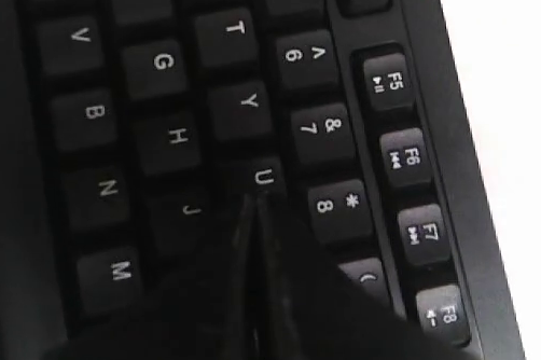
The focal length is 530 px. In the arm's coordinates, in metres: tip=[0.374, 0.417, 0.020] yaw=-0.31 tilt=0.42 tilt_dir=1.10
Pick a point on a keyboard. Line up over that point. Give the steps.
Keyboard: pixel (160, 46)
Where the gripper would land: (250, 252)
Error right in the picture ~ -0.022 m
Error up in the picture ~ 0.051 m
Picture right, in the arm's axes = (cos(yaw), sin(yaw)) = (cos(-0.31), sin(-0.31)) = (0.952, -0.305)
Picture up, in the arm's axes = (-sin(yaw), cos(yaw)) = (0.305, 0.952)
Move = error right * picture right + error up * picture up = -0.022 * (0.952, -0.305) + 0.051 * (0.305, 0.952) = (-0.005, 0.055) m
New position = tip + move = (0.374, 0.417) + (-0.005, 0.055) = (0.369, 0.472) m
Length of the move = sqrt((-0.005)**2 + 0.055**2) = 0.055 m
Already lined up (within 0.02 m)? 0.055 >= 0.02, so no
